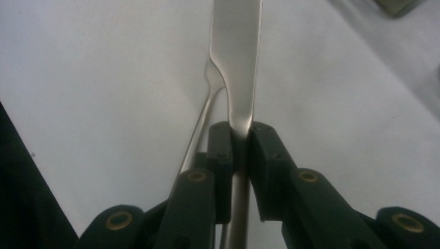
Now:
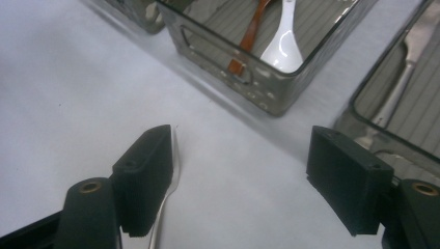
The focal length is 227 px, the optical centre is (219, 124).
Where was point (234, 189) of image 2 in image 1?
[308, 98]
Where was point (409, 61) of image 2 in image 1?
out of view
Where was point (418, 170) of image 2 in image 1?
out of view
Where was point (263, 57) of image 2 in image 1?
out of view
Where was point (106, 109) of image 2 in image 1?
out of view
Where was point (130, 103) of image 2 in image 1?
out of view
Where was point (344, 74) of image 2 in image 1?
out of view
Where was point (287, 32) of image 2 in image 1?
out of view
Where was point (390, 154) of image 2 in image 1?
out of view
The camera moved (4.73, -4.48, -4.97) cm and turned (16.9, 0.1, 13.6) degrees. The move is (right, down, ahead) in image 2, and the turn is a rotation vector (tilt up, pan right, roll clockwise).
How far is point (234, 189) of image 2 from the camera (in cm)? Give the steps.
Match in image 1: (308, 98)
Lens distortion: small
Corrected for the turn = (308, 98) rotated by (-16.9, -0.1, -13.6) degrees = (307, 145)
Disparity in x = 307 − 234 = 73 px
Pixels from centre = 307 − 219 = 88 px
Depth = (focal length × move right − pixels from centre × move ahead) / disparity = (227 × 4.73 − 88 × (-4.97)) / 73 = (1073.71 − (-437.36)) / 73 = 1511.07 / 73 = 20.7 cm
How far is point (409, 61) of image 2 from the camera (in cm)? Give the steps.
Match in image 1: out of view, so can't triangulate
Depth by eye ≈ 23.1 cm
